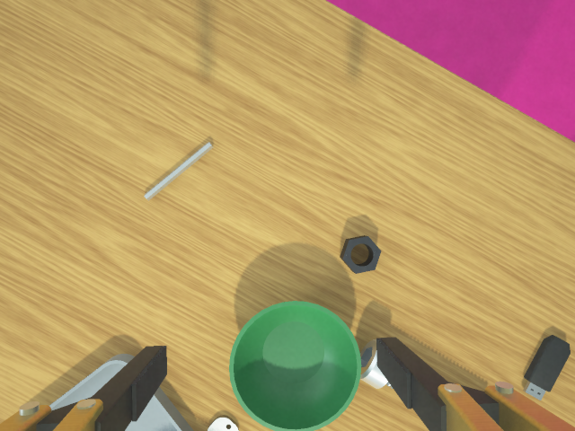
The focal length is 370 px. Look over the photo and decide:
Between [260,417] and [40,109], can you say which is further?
[40,109]

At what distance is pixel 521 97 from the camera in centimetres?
101.3

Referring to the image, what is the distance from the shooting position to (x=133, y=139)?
0.282m

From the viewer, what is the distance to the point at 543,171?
29.1 centimetres

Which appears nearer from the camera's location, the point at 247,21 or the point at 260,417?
the point at 260,417

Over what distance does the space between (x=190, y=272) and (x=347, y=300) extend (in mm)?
123

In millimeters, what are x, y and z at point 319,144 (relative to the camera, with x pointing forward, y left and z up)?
(286, -25, 56)

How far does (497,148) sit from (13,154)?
14.77 inches

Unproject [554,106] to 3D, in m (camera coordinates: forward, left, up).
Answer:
(1.016, -0.742, 0.303)

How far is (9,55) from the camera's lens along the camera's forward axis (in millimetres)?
280

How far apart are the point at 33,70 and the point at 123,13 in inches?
3.21

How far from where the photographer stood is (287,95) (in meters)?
0.286

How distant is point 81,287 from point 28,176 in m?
0.094

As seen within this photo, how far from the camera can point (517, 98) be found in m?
1.013

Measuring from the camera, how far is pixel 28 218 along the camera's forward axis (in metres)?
0.279

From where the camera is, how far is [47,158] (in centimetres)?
28.0
